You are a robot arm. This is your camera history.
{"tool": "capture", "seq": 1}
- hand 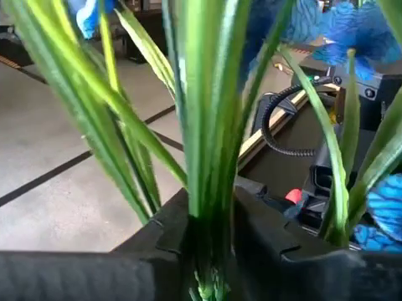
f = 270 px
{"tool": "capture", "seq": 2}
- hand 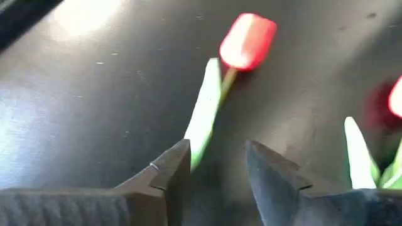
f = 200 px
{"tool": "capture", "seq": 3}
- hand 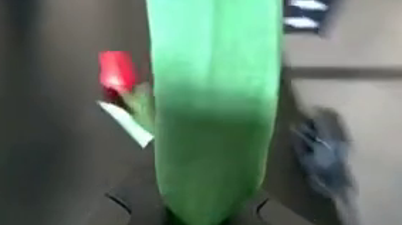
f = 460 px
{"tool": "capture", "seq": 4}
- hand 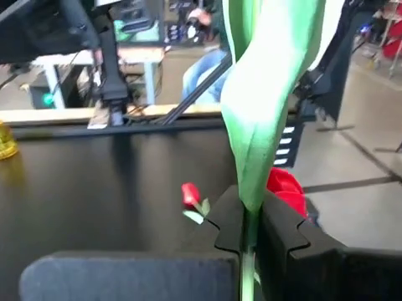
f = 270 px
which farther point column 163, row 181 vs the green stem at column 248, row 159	Point column 163, row 181.
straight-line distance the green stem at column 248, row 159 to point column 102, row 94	0.72 meters.
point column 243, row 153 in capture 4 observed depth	0.08 meters.
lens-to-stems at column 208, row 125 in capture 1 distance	0.08 meters.
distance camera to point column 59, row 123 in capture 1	2.19 meters.
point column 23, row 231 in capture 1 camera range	1.35 meters.
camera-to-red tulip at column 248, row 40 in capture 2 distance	0.16 meters.
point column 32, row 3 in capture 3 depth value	0.59 meters.
